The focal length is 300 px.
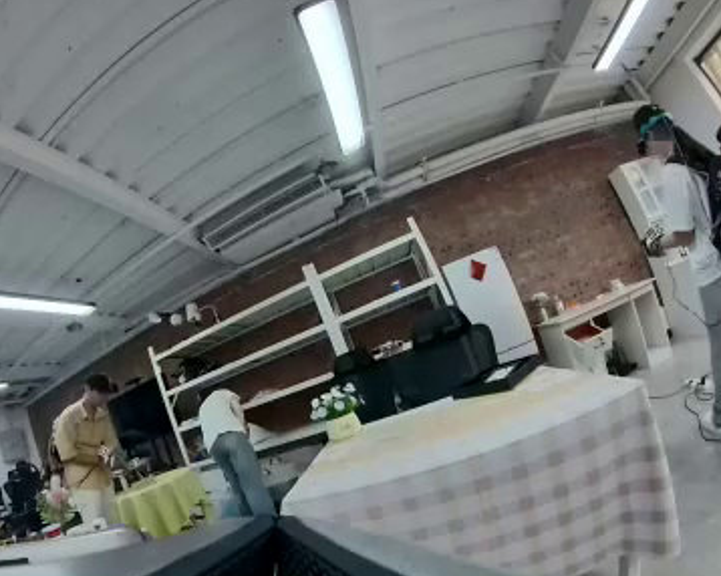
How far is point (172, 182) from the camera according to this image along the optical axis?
215.6 centimetres

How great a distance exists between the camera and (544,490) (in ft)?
1.560

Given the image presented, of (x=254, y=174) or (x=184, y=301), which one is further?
(x=184, y=301)

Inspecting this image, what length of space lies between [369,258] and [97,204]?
7.479 feet

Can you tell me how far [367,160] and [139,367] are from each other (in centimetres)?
381.0

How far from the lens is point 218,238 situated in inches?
108.22

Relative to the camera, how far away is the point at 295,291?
269.1cm

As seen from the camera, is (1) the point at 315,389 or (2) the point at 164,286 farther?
(2) the point at 164,286

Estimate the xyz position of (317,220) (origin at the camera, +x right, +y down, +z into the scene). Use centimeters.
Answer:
(-43.0, -70.9, 321.6)

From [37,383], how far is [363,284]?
18.682 feet

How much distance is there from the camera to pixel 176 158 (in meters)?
1.980

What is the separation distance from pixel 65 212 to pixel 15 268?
0.845 metres

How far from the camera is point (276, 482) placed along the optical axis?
201.3 cm

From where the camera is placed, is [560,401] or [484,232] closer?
[560,401]

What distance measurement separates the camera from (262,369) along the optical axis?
10.364 ft

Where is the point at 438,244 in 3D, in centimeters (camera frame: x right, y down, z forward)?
(80.7, -45.8, 332.1)

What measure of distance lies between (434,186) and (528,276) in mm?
1350

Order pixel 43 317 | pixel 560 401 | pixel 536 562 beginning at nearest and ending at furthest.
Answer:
pixel 536 562, pixel 560 401, pixel 43 317

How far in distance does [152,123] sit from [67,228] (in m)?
1.169

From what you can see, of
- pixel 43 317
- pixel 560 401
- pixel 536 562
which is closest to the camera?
pixel 536 562

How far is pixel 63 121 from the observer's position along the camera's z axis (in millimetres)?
1199

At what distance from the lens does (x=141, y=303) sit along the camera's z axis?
3463 millimetres

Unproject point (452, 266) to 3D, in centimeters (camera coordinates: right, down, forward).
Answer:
(76.3, -18.7, 264.5)
